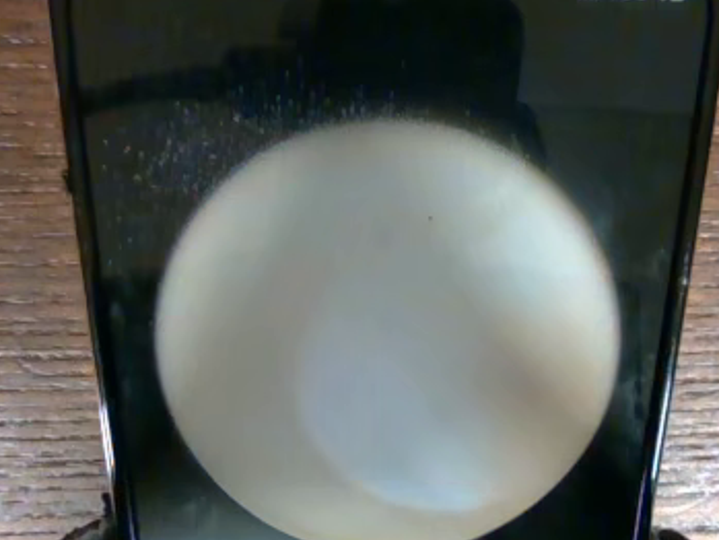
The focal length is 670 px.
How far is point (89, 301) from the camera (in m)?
0.086
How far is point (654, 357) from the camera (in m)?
0.090
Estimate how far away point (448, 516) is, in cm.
9.3
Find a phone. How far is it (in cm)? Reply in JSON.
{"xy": [386, 367], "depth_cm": 8.7}
